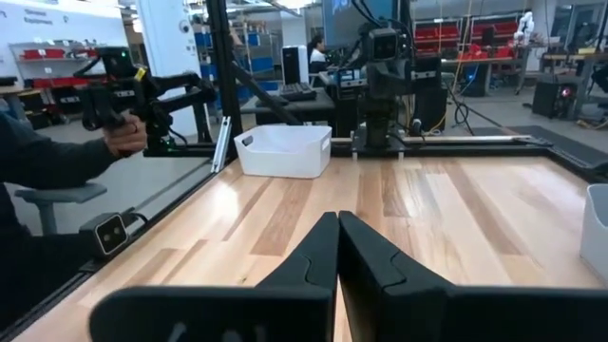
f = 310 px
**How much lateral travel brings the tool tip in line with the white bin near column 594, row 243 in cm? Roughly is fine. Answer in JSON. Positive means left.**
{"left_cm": -30}

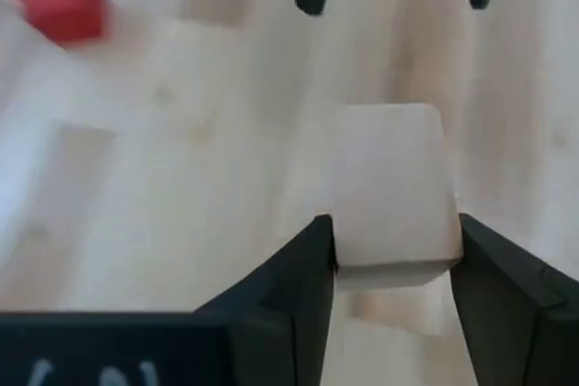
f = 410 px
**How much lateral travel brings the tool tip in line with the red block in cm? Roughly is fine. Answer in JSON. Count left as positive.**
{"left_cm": 16}

